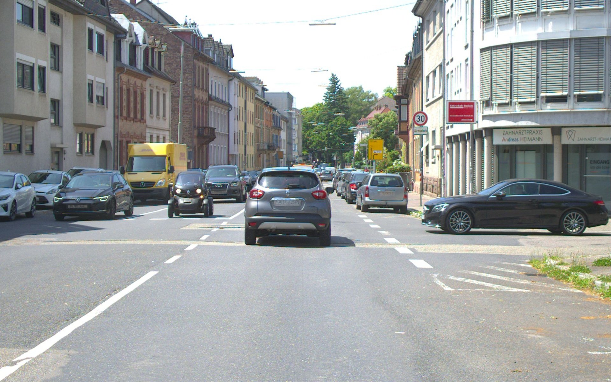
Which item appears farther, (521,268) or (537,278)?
(521,268)

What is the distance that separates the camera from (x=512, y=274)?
16013 mm

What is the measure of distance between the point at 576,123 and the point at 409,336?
25.3 metres

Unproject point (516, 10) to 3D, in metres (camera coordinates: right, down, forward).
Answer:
(6.69, -5.53, 34.28)

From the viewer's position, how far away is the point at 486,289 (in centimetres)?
1386

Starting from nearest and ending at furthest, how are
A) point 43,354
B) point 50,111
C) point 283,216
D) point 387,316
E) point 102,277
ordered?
point 43,354 < point 387,316 < point 102,277 < point 283,216 < point 50,111

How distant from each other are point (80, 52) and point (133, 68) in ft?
33.0

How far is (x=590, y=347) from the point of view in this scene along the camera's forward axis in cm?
943

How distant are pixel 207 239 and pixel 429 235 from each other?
5390 millimetres

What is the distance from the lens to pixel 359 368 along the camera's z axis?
8334 mm

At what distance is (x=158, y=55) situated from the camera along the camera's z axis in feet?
255

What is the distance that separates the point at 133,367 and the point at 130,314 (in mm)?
2943

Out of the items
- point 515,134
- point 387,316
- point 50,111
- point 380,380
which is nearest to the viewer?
point 380,380

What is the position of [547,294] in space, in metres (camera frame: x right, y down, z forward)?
(2.99, 1.31, 13.37)

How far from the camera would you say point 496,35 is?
117ft

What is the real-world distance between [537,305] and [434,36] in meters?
48.1

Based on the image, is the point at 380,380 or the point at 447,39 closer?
the point at 380,380

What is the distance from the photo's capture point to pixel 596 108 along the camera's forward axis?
1275 inches

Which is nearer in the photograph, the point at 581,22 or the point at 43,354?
the point at 43,354

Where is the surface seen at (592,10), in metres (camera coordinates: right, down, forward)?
(8.60, -5.21, 32.50)

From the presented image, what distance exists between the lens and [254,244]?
21.2 meters

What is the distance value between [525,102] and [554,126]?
1.27 meters

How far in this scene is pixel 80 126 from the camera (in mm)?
56871
